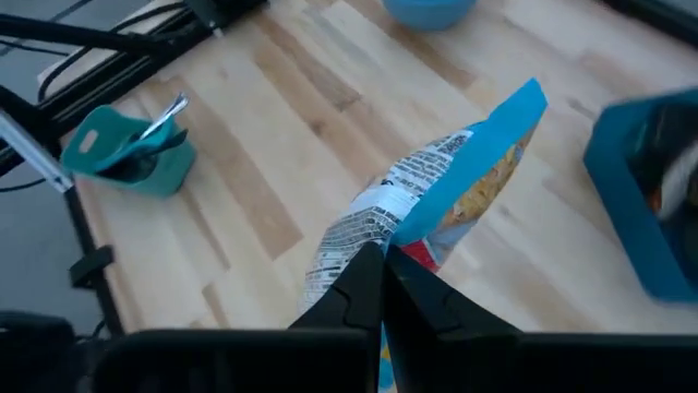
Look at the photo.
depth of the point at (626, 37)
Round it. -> ~0.44 meters
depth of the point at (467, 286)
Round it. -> ~0.36 meters
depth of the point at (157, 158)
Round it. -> ~0.43 meters
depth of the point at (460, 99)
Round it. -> ~0.45 meters
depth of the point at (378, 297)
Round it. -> ~0.07 meters
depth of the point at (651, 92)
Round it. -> ~0.40 meters
